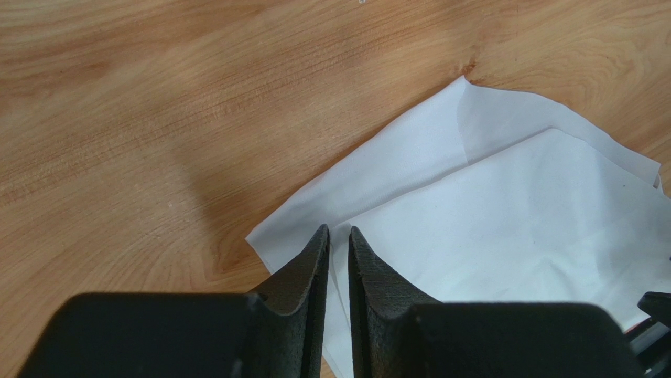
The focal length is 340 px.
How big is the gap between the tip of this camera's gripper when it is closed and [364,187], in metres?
0.025

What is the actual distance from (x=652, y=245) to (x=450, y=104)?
17.9cm

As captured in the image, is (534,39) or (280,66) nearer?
(280,66)

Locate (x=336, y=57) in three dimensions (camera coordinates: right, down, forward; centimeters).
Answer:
(-0.2, -5.7, 14.4)

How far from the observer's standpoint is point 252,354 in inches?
1.37

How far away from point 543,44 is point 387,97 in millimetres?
92

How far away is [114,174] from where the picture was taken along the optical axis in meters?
0.127

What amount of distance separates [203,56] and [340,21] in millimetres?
57

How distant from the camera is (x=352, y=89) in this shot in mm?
148

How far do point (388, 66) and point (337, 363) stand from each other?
5.65 inches

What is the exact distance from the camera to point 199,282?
5.61 inches

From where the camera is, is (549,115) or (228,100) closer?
(228,100)

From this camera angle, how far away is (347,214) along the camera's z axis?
156mm

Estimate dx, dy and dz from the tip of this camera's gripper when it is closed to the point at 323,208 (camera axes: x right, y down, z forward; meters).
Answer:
(-0.007, -0.012, 0.003)

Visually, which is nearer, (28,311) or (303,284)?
(303,284)

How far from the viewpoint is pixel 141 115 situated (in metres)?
0.127

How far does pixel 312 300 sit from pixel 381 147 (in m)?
0.092

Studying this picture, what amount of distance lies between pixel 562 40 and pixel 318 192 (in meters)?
0.151

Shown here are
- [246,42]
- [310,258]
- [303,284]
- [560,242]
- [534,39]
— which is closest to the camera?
[303,284]

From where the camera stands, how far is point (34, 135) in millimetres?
118

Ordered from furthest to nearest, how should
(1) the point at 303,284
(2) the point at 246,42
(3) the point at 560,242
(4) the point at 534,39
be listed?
1. (3) the point at 560,242
2. (4) the point at 534,39
3. (2) the point at 246,42
4. (1) the point at 303,284

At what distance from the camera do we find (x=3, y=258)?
0.121 metres

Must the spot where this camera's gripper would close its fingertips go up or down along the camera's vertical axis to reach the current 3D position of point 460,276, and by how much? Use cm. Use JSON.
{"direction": "down", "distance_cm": 2.6}

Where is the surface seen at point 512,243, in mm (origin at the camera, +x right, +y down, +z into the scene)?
(95, 28, 187)

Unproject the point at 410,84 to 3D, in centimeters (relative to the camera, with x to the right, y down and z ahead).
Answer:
(3.2, -4.9, 15.6)

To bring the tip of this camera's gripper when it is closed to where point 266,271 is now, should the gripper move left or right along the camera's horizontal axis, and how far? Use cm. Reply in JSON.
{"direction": "left", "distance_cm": 3.2}

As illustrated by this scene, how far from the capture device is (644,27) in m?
0.191
